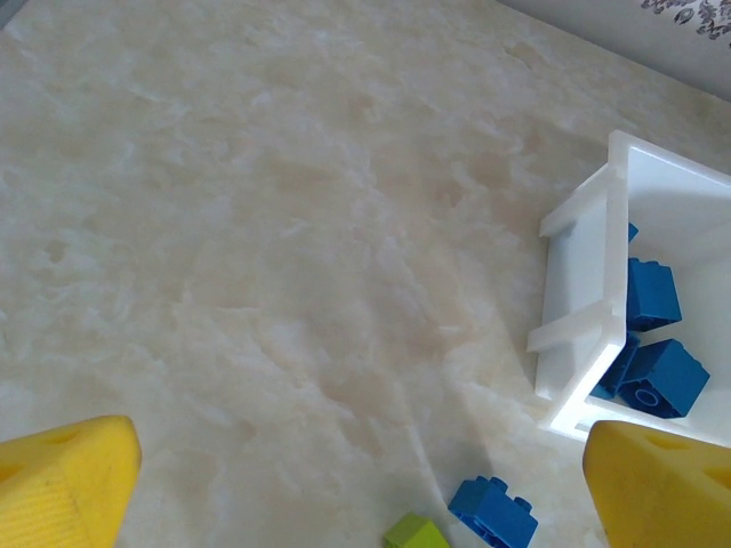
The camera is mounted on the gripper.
Operator: Suppose the picture is rotated 180 degrees. Which side of the gripper would the small blue lego at (653, 307) then be on, right or left?
Robot: Left
Operator: If a level laser beam moves downward across the image from its top, which of the small blue lego at (653, 307) or the lime green lego at (415, 531) does it cross first?
Robot: The small blue lego
Operator: A speaker who always confuses left and right asks for 'the right one' of the lime green lego at (415, 531) and the small blue lego at (653, 307) in this picture. Which do they actually want, the lime green lego at (415, 531) or the small blue lego at (653, 307)?
Robot: The lime green lego
